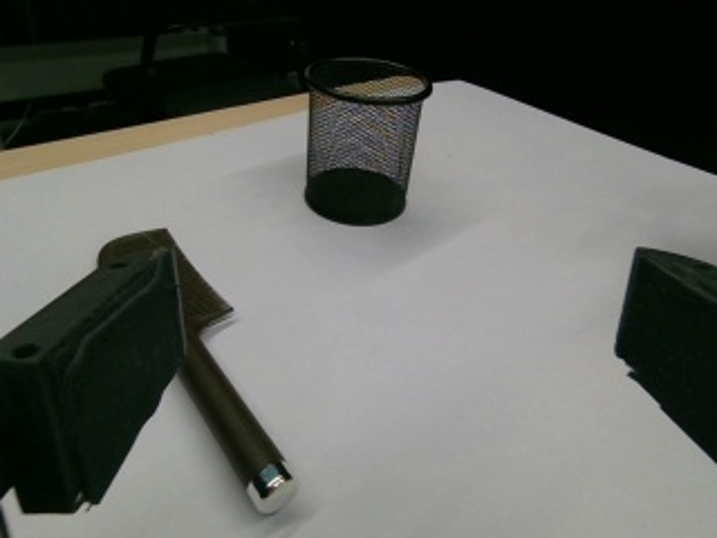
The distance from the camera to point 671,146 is 69.1 cm.
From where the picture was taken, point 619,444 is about 23.9 cm away.
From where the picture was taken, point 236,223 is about 36.1 cm away.
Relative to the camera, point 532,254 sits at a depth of 36.4 cm.
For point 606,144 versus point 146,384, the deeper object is point 606,144.
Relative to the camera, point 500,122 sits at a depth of 58.1 cm.
